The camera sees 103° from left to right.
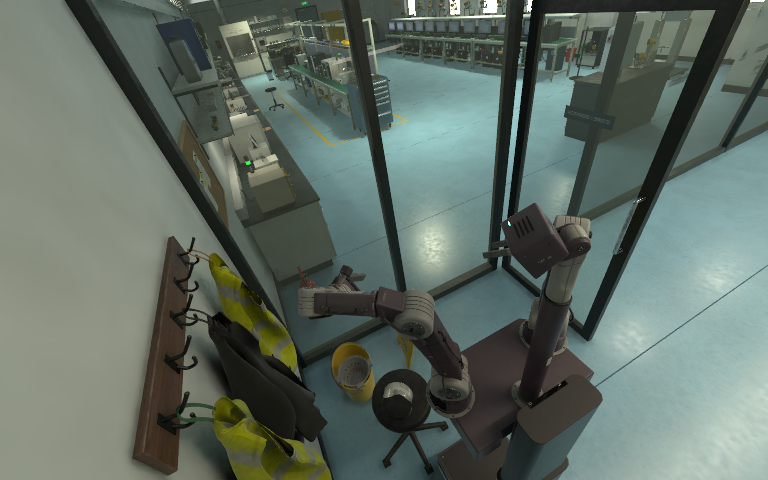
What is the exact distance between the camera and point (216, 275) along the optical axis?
1043 millimetres

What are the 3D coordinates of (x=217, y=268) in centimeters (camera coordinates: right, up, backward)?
(-55.7, -9.5, -103.3)

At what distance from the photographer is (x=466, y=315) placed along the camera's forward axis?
265.9 cm

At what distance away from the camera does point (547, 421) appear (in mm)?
756

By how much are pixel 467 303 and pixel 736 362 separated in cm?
176.1

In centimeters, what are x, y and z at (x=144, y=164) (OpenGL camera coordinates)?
(-84.6, 26.7, -109.1)

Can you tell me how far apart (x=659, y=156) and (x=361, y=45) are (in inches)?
58.28

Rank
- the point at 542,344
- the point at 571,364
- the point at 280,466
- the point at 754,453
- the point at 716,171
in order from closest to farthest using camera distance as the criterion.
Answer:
the point at 542,344
the point at 280,466
the point at 571,364
the point at 754,453
the point at 716,171

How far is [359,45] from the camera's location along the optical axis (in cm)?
145.7

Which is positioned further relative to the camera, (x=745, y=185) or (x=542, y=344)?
(x=745, y=185)

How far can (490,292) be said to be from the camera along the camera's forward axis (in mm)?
2807

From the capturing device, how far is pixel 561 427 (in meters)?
0.742

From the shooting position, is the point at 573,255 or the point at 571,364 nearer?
the point at 573,255

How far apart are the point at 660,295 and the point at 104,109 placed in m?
3.592

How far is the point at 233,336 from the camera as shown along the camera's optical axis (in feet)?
2.829

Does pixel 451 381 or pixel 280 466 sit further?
pixel 280 466

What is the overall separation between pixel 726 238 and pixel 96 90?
4.509 meters

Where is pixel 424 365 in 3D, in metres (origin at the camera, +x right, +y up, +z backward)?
(0.311, -0.963, -2.373)

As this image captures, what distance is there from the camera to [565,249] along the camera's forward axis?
49.4 cm

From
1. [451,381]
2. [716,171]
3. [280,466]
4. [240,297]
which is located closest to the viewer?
[451,381]

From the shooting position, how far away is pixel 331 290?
78.4 centimetres

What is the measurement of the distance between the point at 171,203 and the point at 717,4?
2.116 metres

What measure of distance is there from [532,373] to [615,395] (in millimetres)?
1801
